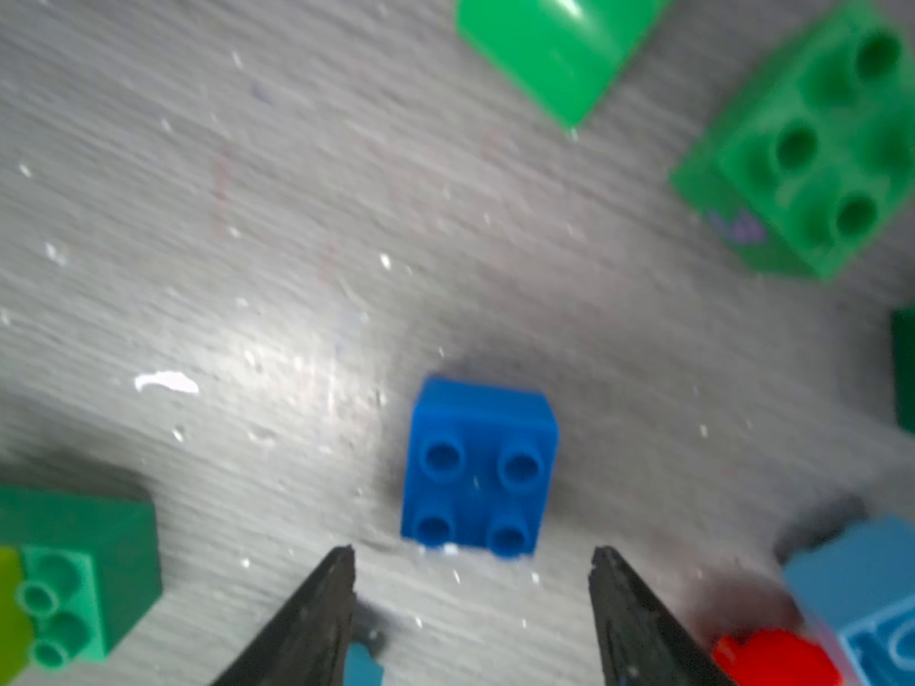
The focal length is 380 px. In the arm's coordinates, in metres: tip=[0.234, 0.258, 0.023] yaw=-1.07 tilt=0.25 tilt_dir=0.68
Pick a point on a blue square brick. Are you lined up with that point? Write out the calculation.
Blue square brick: at (481, 470)
Where the gripper would land: (485, 524)
Gap right in the image ≈ 0.000 m
Gap up in the image ≈ 0.027 m
Image right, in the arm's axes = (cos(yaw), sin(yaw)) = (cos(-1.07), sin(-1.07)) = (0.480, -0.877)
Image up, in the arm's axes = (-sin(yaw), cos(yaw)) = (0.877, 0.480)
Move = gap right × image right + gap up × image up = 0.000 × (0.480, -0.877) + 0.027 × (0.877, 0.480) = (0.024, 0.013) m
New position = tip + move = (0.234, 0.258) + (0.024, 0.013) = (0.258, 0.271) m
Length of the move = √(0.024² + 0.013²) = 0.027 m
Lined up (within 0.02 m)? 0.027 ≥ 0.02, so no
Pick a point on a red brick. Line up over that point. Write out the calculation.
Red brick: at (776, 655)
Where the gripper would land: (485, 524)
Gap right in the image ≈ 0.081 m
Gap up in the image ≈ -0.031 m
Image right, in the arm's axes = (cos(yaw), sin(yaw)) = (cos(-1.07), sin(-1.07)) = (0.480, -0.877)
Image up, in the arm's axes = (-sin(yaw), cos(yaw)) = (0.877, 0.480)
Move = gap right × image right + gap up × image up = 0.081 × (0.480, -0.877) + (-0.031) × (0.877, 0.480) = (0.012, -0.086) m
New position = tip + move = (0.234, 0.258) + (0.012, -0.086) = (0.246, 0.172) m
Length of the move = √(0.012² + (-0.086)²) = 0.087 m
Already lined up (within 0.02 m)? 0.087 ≥ 0.02, so no
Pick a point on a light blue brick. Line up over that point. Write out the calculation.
Light blue brick: at (907, 607)
Where the gripper would land: (485, 524)
Gap right in the image ≈ 0.096 m
Gap up in the image ≈ -0.001 m
Image right, in the arm's axes = (cos(yaw), sin(yaw)) = (cos(-1.07), sin(-1.07)) = (0.480, -0.877)
Image up, in the arm's axes = (-sin(yaw), cos(yaw)) = (0.877, 0.480)
Move = gap right × image right + gap up × image up = 0.096 × (0.480, -0.877) + (-0.001) × (0.877, 0.480) = (0.045, -0.085) m
New position = tip + move = (0.234, 0.258) + (0.045, -0.085) = (0.279, 0.173) m
Length of the move = √(0.045² + (-0.085)²) = 0.096 m
Already lined up (within 0.02 m)? 0.096 ≥ 0.02, so no
